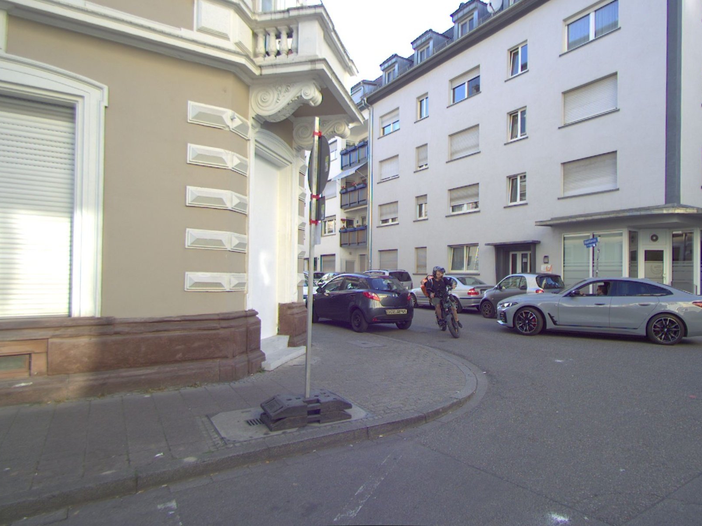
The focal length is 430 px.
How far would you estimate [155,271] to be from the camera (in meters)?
5.62

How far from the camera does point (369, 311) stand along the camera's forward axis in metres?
10.7

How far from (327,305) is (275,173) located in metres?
4.99

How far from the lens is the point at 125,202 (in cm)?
546

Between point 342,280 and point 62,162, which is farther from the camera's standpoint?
point 342,280

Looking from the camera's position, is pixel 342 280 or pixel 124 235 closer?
pixel 124 235

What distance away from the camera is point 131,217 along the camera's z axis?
5.49m

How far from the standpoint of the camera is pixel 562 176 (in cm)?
1650

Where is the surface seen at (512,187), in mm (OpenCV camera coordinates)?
(7636, -3415, 19940)

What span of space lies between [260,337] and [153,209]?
284 centimetres

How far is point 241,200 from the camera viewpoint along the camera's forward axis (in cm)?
632

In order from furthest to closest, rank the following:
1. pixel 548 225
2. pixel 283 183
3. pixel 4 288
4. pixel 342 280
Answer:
pixel 548 225
pixel 342 280
pixel 283 183
pixel 4 288

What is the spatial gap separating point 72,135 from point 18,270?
5.29 ft

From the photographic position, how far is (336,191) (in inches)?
1272

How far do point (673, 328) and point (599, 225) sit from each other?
6761 millimetres

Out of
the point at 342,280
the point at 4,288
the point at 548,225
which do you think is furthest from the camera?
the point at 548,225

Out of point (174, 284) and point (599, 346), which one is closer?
point (174, 284)

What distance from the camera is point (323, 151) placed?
4384 millimetres

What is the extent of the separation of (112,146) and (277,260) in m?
3.35

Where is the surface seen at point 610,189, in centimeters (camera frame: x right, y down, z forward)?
(920, -251, 1476)

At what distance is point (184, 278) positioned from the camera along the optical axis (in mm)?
5781

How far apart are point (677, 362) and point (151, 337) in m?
8.08

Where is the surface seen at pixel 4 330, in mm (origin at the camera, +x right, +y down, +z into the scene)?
(-3686, 696, 4854)
